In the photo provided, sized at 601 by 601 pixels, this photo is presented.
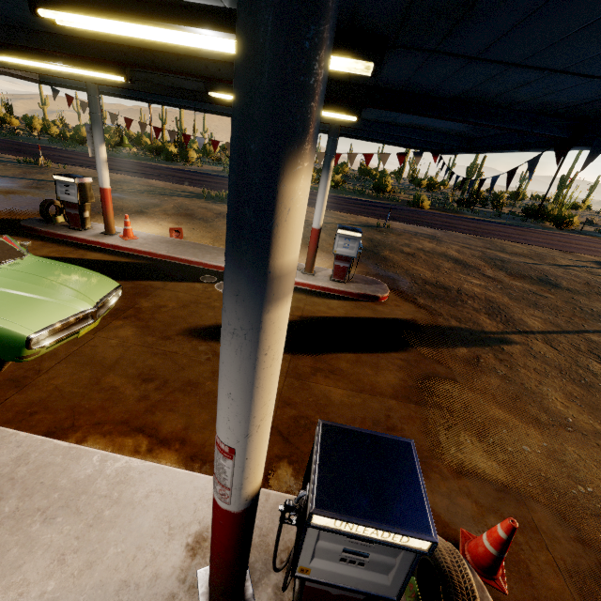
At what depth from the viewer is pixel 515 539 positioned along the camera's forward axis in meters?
3.32

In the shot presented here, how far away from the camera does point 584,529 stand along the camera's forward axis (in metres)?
3.59

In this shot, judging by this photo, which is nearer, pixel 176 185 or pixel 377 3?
pixel 377 3

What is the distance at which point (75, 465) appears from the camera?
3.08m

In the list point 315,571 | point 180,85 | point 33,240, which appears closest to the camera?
point 315,571

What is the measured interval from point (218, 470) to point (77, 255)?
8716mm

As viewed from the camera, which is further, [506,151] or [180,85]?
[180,85]

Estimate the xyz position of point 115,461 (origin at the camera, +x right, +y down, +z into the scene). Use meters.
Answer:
(-1.96, 1.71, 3.18)

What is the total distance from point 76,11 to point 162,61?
160 cm

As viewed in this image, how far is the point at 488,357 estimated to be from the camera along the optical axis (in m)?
6.71

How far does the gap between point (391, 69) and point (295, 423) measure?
4399mm

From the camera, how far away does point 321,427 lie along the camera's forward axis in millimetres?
2094

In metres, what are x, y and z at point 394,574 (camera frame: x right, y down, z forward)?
(0.56, 1.63, 1.79)

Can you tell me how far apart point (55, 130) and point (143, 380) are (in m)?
48.0

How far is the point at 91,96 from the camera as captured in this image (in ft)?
25.2

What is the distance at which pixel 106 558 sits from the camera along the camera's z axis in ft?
8.12

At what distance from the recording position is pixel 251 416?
136cm

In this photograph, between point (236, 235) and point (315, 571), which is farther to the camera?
point (315, 571)

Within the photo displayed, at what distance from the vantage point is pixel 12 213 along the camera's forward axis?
10.2m

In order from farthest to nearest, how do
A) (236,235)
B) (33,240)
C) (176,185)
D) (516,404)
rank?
(176,185), (33,240), (516,404), (236,235)

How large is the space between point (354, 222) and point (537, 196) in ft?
289

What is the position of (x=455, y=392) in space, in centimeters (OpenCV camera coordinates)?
(284, 168, 550)

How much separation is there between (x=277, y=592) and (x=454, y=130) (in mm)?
7858
